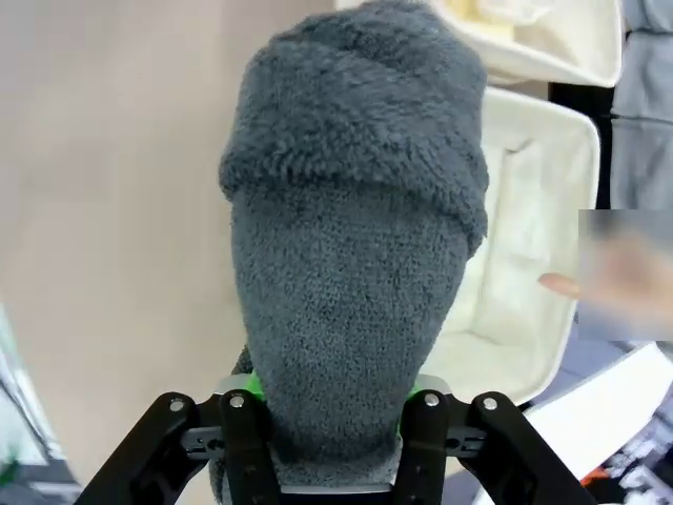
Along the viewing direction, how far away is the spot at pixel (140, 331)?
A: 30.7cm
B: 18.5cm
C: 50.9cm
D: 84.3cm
A
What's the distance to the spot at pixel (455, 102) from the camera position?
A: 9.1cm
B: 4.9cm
A
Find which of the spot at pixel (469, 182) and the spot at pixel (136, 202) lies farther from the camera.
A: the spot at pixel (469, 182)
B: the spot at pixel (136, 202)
B
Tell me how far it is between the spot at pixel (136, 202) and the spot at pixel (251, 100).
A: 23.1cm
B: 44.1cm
A
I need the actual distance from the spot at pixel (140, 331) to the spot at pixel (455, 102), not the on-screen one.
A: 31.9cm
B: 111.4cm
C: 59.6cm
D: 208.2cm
A
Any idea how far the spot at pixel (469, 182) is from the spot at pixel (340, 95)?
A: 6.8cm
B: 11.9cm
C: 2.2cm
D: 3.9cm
D
